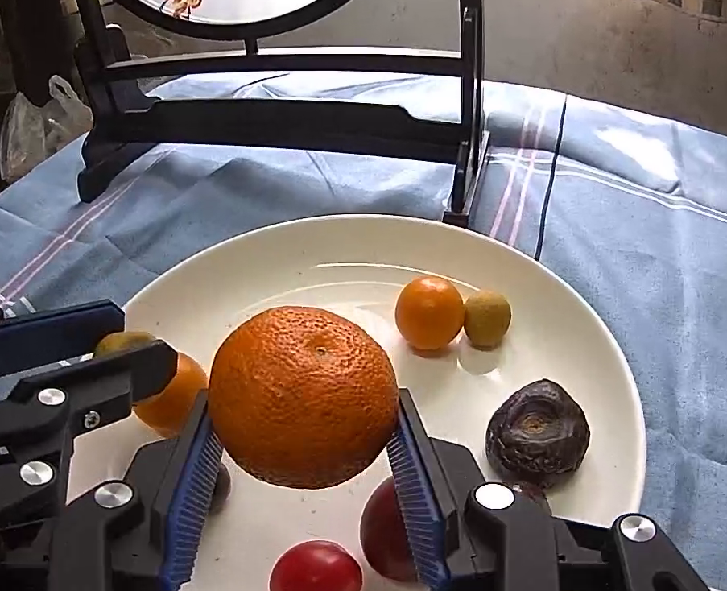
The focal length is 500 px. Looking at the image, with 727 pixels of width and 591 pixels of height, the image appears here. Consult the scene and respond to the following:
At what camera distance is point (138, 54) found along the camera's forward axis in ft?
3.339

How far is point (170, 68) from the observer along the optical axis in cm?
36.7

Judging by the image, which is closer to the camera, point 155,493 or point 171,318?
point 155,493

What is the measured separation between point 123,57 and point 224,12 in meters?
0.156

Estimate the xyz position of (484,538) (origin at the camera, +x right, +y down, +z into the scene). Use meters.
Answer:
(0.021, 0.041, 0.075)

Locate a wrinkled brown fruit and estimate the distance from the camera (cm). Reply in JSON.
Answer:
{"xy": [536, 436], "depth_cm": 18.2}

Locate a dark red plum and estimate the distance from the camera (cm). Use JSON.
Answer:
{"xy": [384, 522], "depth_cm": 15.3}

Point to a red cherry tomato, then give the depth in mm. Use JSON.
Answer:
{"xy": [316, 581], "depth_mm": 141}

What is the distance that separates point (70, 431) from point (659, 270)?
332 millimetres

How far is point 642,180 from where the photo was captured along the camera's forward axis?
1.209ft

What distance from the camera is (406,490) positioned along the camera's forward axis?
9.7 centimetres

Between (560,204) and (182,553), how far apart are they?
1.139 ft

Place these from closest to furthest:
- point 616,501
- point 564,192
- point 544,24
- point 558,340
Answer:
point 616,501, point 558,340, point 564,192, point 544,24

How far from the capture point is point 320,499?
0.192 m

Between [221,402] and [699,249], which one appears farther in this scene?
[699,249]

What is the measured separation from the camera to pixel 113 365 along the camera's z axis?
0.407 ft

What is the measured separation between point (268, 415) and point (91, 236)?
32.9 centimetres

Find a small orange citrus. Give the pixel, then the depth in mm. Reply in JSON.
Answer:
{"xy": [427, 312], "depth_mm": 232}

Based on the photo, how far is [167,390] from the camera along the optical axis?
19.4 cm

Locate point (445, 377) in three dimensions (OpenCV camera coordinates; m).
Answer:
(0.040, 0.039, 0.236)

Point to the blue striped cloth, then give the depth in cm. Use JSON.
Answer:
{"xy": [706, 253], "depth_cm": 29.7}

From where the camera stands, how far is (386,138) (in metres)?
0.357
